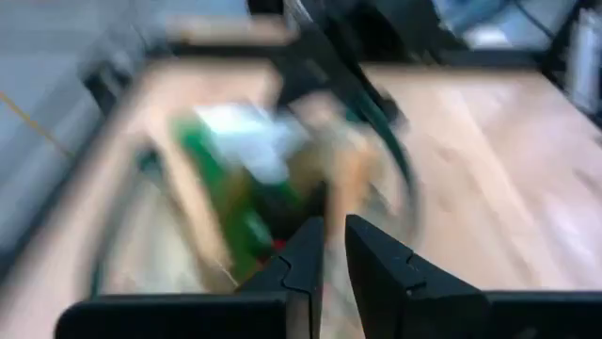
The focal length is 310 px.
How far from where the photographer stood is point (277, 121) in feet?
0.79

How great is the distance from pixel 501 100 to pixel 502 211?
0.24 m

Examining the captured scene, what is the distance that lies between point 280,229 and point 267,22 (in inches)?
29.16

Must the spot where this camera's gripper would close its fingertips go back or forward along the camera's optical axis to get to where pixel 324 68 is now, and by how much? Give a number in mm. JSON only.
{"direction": "forward", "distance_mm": 130}

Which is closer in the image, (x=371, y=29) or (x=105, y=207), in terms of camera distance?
(x=371, y=29)

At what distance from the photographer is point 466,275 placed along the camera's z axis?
29.7 centimetres

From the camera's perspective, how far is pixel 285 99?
23.9 centimetres

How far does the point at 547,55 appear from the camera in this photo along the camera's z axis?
53.9 centimetres

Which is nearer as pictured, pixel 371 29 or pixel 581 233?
pixel 371 29

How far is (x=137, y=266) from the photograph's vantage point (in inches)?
11.53

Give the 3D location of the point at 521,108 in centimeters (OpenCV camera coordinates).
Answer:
(35.2, -10.3, 48.7)

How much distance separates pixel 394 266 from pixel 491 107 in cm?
52.1

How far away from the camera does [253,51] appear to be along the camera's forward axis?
564 mm

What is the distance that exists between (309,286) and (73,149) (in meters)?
0.43

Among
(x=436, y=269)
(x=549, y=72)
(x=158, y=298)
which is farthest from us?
(x=549, y=72)

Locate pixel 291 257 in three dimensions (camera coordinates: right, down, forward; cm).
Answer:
(-0.3, 2.0, 7.3)

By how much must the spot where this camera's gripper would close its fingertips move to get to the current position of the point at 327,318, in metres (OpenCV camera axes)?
(0.011, 0.109, 0.157)

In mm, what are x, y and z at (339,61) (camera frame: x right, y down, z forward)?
(28, -87, 238)

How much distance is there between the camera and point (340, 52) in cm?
24.0

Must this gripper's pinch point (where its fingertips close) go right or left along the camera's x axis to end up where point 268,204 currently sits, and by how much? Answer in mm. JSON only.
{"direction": "left", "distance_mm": 35}

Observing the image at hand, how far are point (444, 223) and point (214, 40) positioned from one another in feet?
1.71

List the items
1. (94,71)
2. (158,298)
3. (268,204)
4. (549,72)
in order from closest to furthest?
(158,298) < (268,204) < (94,71) < (549,72)

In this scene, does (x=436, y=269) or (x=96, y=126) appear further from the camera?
(x=96, y=126)

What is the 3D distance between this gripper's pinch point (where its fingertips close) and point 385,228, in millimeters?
239

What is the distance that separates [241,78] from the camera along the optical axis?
20.55 inches

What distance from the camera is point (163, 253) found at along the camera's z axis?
0.30 m

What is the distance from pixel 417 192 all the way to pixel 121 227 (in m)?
0.33
